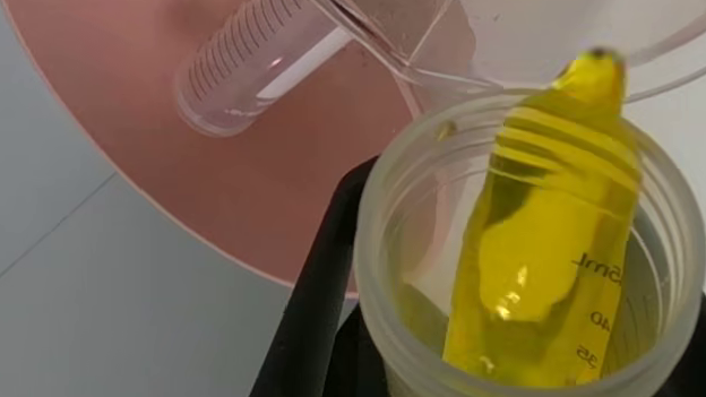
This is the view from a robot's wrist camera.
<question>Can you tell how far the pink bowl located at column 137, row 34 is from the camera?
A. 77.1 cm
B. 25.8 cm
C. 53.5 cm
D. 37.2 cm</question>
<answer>B</answer>
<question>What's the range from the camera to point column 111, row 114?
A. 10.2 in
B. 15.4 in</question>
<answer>A</answer>
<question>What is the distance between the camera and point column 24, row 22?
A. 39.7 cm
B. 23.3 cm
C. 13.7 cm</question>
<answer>B</answer>
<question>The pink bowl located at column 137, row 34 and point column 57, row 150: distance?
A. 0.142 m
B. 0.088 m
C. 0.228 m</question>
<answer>A</answer>
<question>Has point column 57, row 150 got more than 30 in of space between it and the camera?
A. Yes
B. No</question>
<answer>B</answer>
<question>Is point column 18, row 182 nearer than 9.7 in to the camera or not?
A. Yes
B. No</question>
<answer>B</answer>
